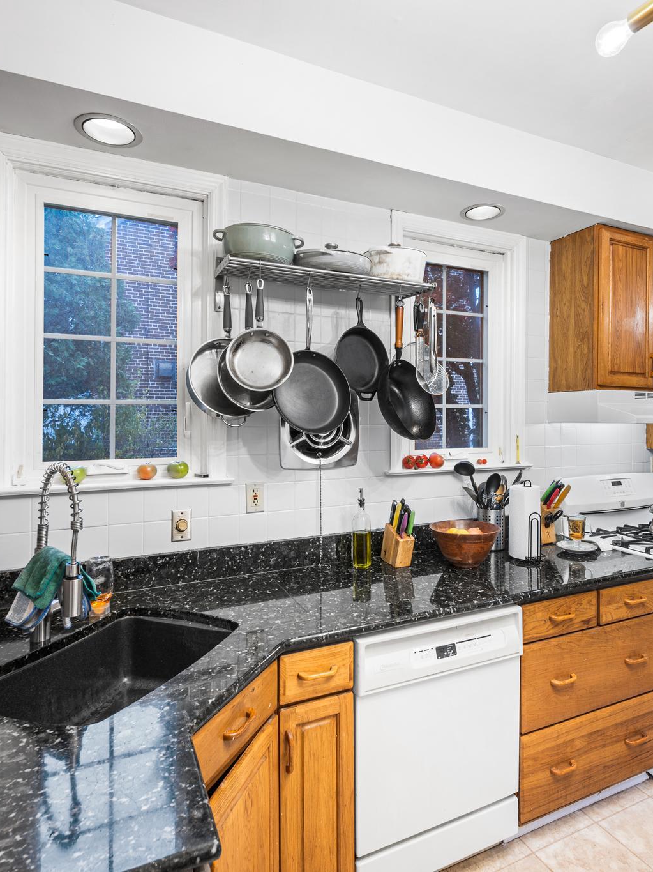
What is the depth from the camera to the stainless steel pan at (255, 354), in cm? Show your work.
Edges: (224, 358), (293, 358)
True size parallel to the image plane ≈ 22.8 cm
Apparent size = 293 - 224 = 69 px
Focal length ≈ 510 px
Depth = focal length · true size / apparent size = 510 · 22.8 / 69 = 168.5 cm
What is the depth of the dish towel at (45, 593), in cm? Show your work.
Edges: (68, 555), (20, 629)
True size parallel to the image plane ≈ 22.1 cm
Apparent size = √((68 - 20)² + (629 - 555)²) = 88 px
Depth = focal length · true size / apparent size = 510 · 22.1 / 88 = 128.1 cm
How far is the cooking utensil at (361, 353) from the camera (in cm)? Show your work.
Edges: (358, 294), (369, 399)
True size parallel to the image plane ≈ 41.0 cm
Apparent size = √((369 - 358)² + (399 - 294)²) = 106 px
Depth = focal length · true size / apparent size = 510 · 41.0 / 106 = 197.3 cm
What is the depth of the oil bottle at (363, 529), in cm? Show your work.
Edges: (361, 489), (361, 569)
True size parallel to the image plane ≈ 31.2 cm
Apparent size = 569 - 489 = 80 px
Depth = focal length · true size / apparent size = 510 · 31.2 / 80 = 198.9 cm
